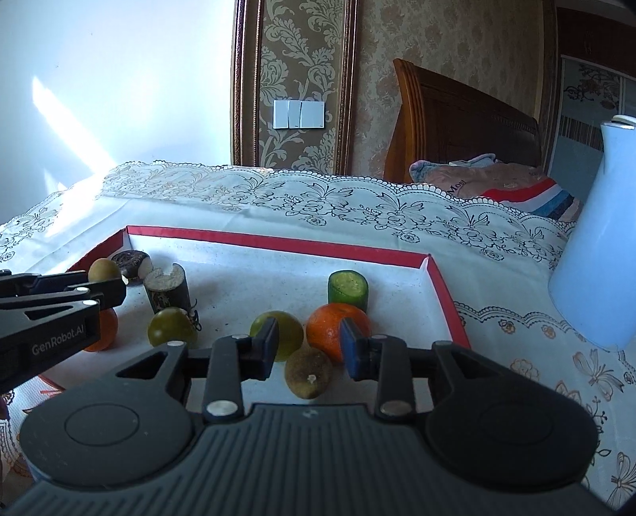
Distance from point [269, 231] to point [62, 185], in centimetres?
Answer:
Approx. 76.9 centimetres.
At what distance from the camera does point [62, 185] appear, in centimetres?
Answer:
Approx. 64.2 centimetres.
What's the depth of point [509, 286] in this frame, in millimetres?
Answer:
Approx. 270 millimetres.
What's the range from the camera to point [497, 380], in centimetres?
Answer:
Approx. 5.9 centimetres.
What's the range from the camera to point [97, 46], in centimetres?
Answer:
Approx. 50.7 centimetres.
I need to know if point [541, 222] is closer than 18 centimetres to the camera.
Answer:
Nope.
